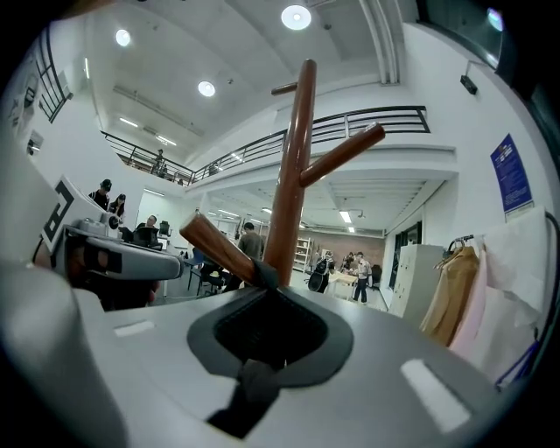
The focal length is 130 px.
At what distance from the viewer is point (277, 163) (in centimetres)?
224.3

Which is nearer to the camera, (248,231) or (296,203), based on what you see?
(296,203)

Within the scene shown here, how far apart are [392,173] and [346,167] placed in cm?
60.7

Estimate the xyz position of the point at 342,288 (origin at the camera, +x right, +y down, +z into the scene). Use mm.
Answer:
(2813, 2950, 5136)

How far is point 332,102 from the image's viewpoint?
7.188ft

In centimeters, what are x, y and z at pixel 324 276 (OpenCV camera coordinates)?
(105.4, 126.8, 284.9)

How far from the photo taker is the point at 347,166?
156.1 cm

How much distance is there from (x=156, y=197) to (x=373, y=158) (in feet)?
26.811

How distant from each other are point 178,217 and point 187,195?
6.076 feet

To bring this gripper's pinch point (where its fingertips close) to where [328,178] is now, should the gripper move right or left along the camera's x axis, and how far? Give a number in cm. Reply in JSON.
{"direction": "right", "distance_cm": 75.8}

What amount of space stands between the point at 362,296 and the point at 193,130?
1020.0 centimetres

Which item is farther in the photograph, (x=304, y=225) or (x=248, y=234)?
(x=304, y=225)

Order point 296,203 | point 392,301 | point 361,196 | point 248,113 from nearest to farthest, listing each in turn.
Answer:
point 296,203 < point 392,301 < point 361,196 < point 248,113

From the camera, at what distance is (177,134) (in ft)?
17.929

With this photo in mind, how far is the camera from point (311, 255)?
6.865m

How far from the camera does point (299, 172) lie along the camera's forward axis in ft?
0.453

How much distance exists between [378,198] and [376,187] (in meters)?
0.536

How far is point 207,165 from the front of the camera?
485.1 cm

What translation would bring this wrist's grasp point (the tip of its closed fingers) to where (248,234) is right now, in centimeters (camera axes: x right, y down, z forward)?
(-50.1, 15.6, 204.7)

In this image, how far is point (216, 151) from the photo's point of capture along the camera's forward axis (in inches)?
234.46

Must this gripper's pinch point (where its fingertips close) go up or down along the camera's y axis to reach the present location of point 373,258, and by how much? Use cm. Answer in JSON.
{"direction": "down", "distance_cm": 170.0}

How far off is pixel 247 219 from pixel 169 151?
9.386 metres

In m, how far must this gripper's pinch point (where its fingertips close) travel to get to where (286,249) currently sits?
0.037

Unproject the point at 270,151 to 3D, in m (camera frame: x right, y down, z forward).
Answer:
(-0.187, -1.653, 2.920)

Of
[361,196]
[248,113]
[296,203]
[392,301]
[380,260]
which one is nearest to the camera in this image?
[296,203]

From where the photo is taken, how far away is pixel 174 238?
5936mm

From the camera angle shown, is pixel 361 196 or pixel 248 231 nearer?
pixel 248 231
